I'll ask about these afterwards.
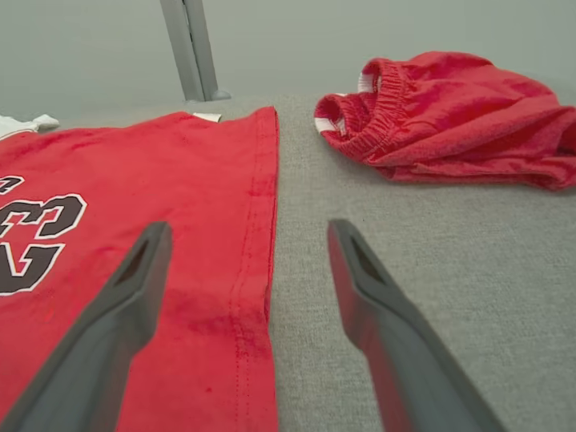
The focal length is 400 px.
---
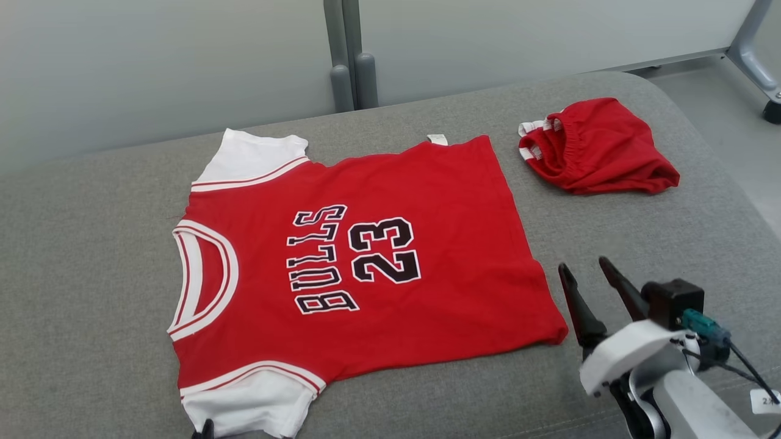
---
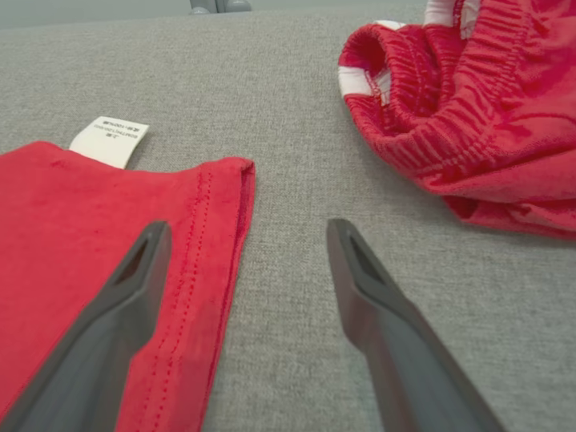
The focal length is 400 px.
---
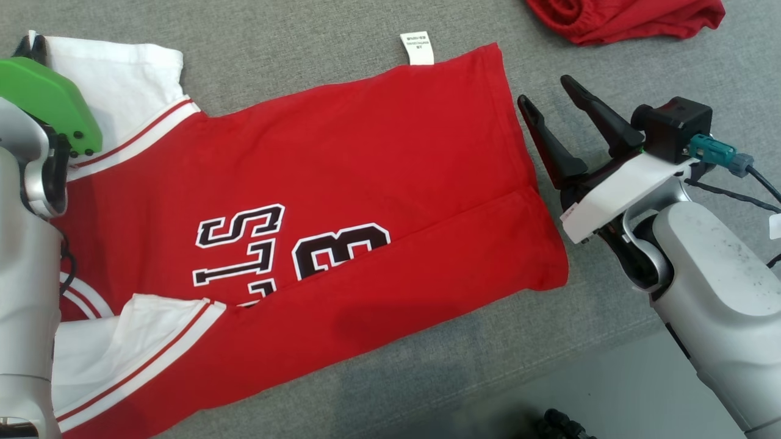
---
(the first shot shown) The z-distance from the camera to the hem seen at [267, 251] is 23.4 cm.
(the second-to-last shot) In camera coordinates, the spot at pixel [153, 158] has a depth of 17.5 cm.
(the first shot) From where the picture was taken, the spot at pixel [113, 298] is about 7.6 cm away.
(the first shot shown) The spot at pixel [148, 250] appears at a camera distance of 9.0 cm.
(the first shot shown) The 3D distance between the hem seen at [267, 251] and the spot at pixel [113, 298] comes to 16.0 cm.
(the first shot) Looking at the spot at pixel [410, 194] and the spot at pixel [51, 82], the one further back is the spot at pixel [51, 82].
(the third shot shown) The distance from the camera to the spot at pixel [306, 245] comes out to 14.5 cm.
